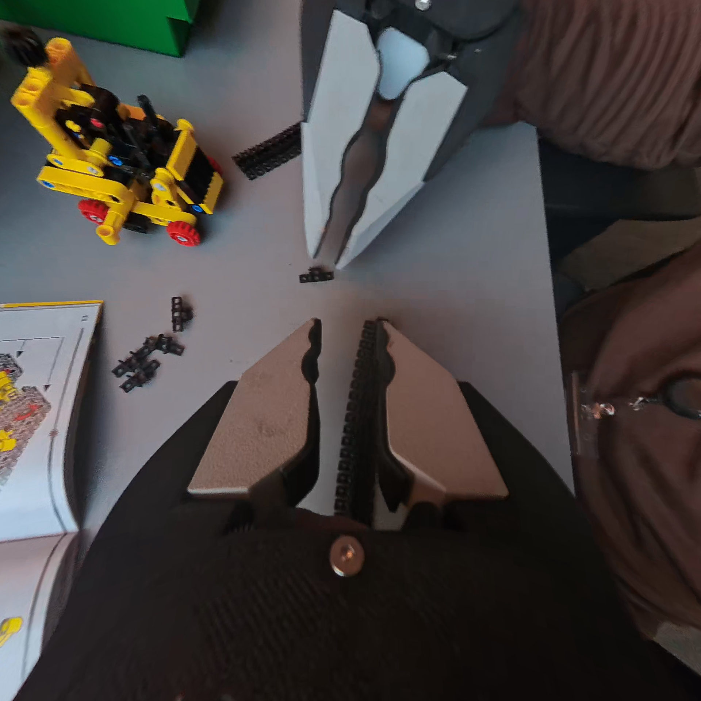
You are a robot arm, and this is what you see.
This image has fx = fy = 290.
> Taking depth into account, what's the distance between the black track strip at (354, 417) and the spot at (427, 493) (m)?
roughly 0.108m
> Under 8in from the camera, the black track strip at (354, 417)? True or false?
True.
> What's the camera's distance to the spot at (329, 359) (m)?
Roughly 0.178m from the viewpoint.
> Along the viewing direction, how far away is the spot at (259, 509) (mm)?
Around 63mm.
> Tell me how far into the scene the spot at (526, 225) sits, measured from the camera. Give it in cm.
22.1cm or so.
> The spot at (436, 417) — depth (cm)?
Looks like 8.1cm.
